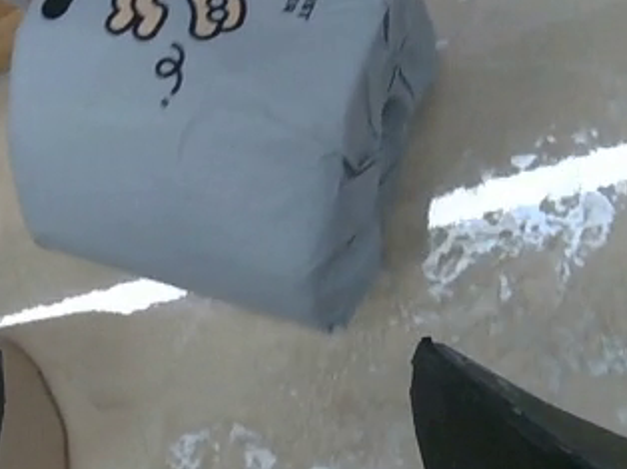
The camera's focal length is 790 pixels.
Query: Need depth of point (36, 48) from the camera.
Result: About 23.1 centimetres.
Query: Point (626, 200) and point (32, 106): which of them is farther from the lens?
Result: Point (626, 200).
Query: point (412, 258) further than 10 centimetres from cam
Result: Yes.
Query: I'd like to know which is nearer the camera: point (44, 132) or point (82, 438).
Result: Point (44, 132).
Query: Where along the depth axis is point (498, 348), counting from the camera?
Result: About 29.4 centimetres.
